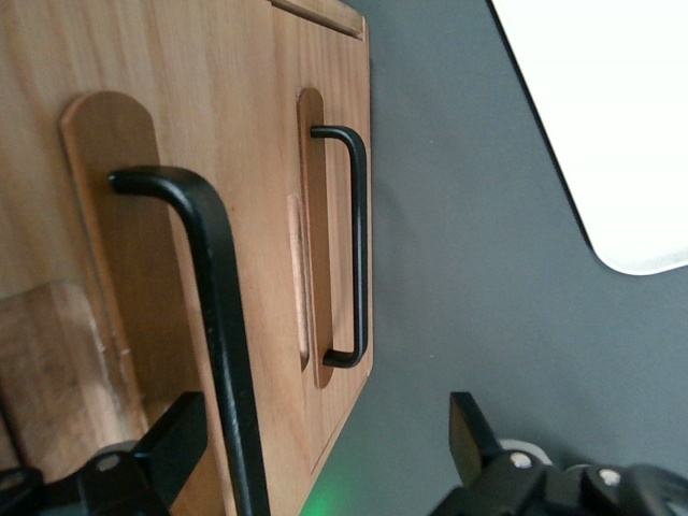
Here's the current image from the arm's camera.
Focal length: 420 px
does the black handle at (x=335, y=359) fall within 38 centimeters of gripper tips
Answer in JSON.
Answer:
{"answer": true}
